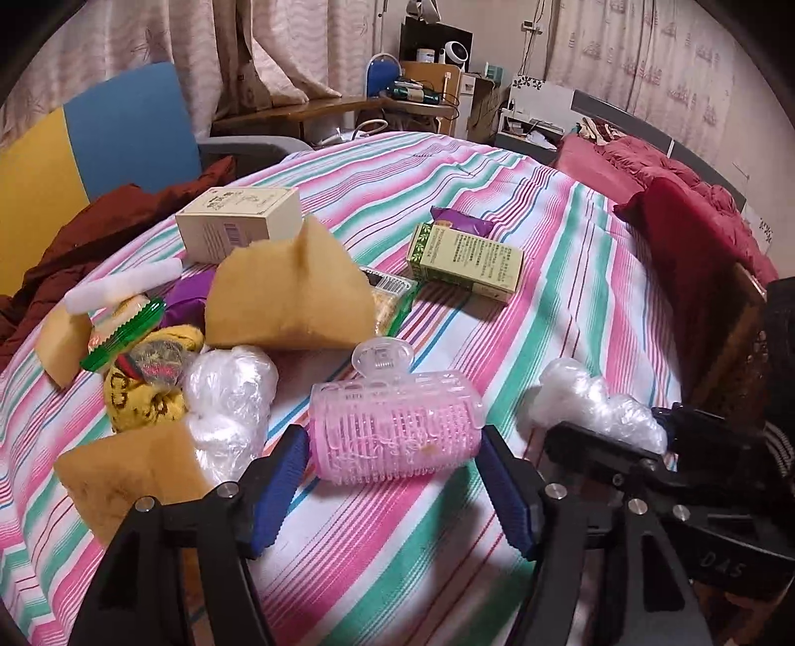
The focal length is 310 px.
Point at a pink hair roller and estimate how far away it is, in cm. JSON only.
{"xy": [398, 430], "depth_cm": 10.4}
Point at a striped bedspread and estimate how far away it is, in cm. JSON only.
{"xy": [572, 298], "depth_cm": 20.6}
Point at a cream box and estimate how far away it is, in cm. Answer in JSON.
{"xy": [239, 226], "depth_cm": 18.7}
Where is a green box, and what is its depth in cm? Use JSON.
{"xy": [465, 261], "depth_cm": 17.6}
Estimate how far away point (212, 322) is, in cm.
12.6
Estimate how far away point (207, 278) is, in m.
0.170
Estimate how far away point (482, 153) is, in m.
0.468
